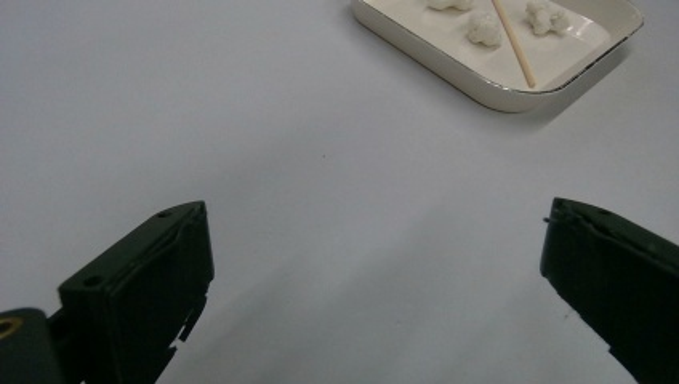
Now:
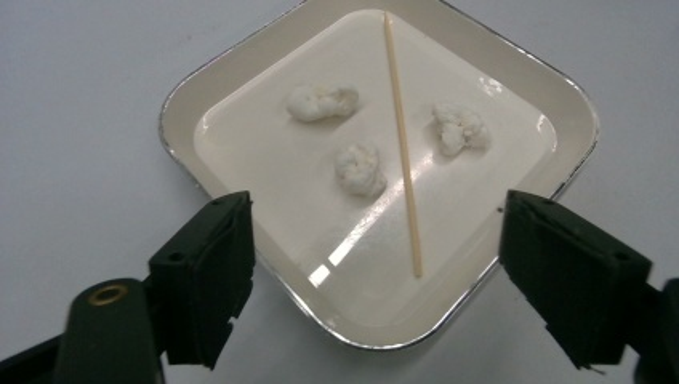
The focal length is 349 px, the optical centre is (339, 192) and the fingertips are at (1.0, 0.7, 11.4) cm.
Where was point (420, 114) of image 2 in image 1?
[514, 15]
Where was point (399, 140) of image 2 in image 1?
[503, 24]
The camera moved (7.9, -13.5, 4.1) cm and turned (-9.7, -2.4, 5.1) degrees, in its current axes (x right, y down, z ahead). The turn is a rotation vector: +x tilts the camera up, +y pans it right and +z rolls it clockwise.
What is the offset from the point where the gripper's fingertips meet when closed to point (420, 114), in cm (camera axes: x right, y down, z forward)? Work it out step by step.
Match in image 1: (514, 15)
Lens distortion: small
Corrected for the turn = (514, 15) rotated by (9.7, 2.4, -5.1) degrees = (533, -91)
Parallax in y = -91 - 114 = -205 px
Pixels from centre = -91 - 192 = -283 px
Depth = (focal length * move down - pixels from centre * move ahead) / parallax = (349 * (-13.5) - (-283) * 4.1) / (-205) = (-4711.5 - (-1160.3)) / (-205) = -3551.2 / (-205) = 17.3 cm
Right of the camera = (x - centre x) * depth / focal length = (420 - 339) * 17.3 / 349 = 4.0 cm
Down from the camera = (y - centre y) * depth / focal length = (114 - 192) * 17.3 / 349 = -3.9 cm
From the fingertips = (right, down, depth) - fingertips = (4.0, -3.9, 17.3) - (1.0, 0.7, 11.4) = (3.0, -4.6, 5.9) cm
Between the fingers? no
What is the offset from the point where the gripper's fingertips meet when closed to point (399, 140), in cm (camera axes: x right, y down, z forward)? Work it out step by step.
Match in image 1: (503, 24)
Lens distortion: small
Corrected for the turn = (503, 24) rotated by (9.7, 2.4, -5.1) degrees = (520, -78)
Parallax in y = -78 - 140 = -218 px
Pixels from centre = -78 - 192 = -270 px
Depth = (focal length * move down - pixels from centre * move ahead) / parallax = (349 * (-13.5) - (-270) * 4.1) / (-218) = (-4711.5 - (-1107)) / (-218) = -3604.5 / (-218) = 16.5 cm
Right of the camera = (x - centre x) * depth / focal length = (399 - 339) * 16.5 / 349 = 2.8 cm
Down from the camera = (y - centre y) * depth / focal length = (140 - 192) * 16.5 / 349 = -2.5 cm
From the fingertips = (right, down, depth) - fingertips = (2.8, -2.5, 16.5) - (1.0, 0.7, 11.4) = (1.8, -3.2, 5.1) cm
Between the fingers? no
